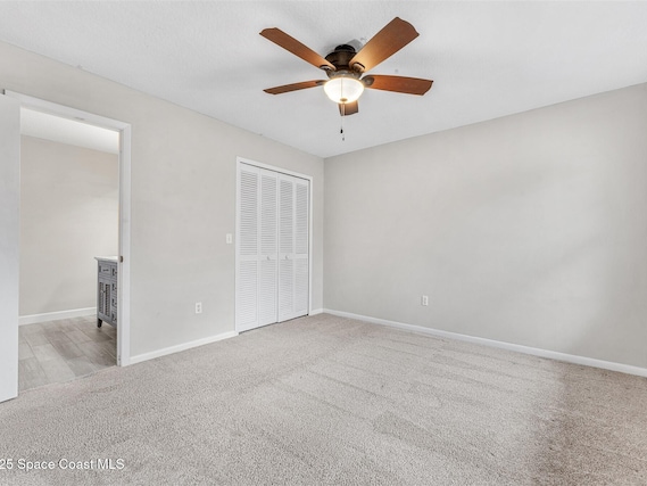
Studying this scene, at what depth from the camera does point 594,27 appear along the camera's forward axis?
1.91 meters

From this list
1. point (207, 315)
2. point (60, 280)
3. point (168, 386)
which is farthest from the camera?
point (60, 280)

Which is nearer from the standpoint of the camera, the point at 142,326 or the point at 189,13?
the point at 189,13

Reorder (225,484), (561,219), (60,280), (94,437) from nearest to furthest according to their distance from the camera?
(225,484)
(94,437)
(561,219)
(60,280)

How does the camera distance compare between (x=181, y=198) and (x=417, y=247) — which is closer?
(x=181, y=198)

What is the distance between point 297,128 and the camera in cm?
376

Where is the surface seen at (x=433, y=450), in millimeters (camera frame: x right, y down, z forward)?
(613, 1144, 1667)

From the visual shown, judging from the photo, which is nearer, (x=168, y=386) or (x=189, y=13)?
(x=189, y=13)

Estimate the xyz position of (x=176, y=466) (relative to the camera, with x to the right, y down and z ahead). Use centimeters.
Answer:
(-74, 113, 158)

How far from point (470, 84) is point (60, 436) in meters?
3.87

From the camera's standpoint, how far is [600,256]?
273cm

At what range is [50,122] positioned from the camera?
3.89 m

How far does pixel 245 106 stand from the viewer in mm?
3229

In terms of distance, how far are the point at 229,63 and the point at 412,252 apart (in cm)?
293

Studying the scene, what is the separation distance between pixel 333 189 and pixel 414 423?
3.64 meters

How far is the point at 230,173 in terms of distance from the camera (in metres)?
3.74

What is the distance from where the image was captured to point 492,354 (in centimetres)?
308

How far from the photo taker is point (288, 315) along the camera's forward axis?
14.8 feet

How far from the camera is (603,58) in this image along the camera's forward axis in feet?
7.26

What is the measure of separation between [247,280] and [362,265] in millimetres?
1673

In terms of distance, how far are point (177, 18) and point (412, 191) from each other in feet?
9.92

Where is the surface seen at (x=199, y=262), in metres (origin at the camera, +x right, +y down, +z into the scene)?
(-1.37, 0.21, 3.45)

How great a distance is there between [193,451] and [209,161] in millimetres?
2840
